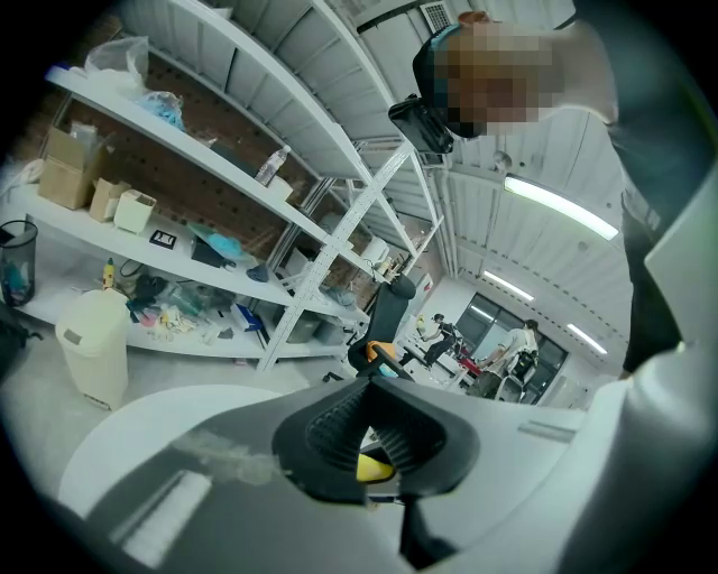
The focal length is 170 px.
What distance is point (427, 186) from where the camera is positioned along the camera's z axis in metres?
1.939

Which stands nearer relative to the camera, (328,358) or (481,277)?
(328,358)

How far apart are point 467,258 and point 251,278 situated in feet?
14.247

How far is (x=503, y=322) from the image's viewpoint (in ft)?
12.832

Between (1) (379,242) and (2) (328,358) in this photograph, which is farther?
(2) (328,358)

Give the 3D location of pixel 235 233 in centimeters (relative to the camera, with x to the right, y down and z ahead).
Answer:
(-92.0, -40.9, 101.8)

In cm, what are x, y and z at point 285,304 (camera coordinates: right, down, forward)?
(-43.3, 7.8, 89.7)

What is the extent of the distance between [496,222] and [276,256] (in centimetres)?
297.2

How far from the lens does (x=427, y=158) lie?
169.3cm

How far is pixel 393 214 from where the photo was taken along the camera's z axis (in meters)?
1.121

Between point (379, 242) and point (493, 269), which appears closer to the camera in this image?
point (379, 242)

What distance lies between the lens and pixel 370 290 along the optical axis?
8.023 ft

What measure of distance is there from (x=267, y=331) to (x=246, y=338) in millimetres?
223

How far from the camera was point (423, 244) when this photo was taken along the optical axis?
1647 mm

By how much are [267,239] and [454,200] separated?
2.691m

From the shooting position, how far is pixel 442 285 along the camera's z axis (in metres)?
4.697

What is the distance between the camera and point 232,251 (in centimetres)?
65.9
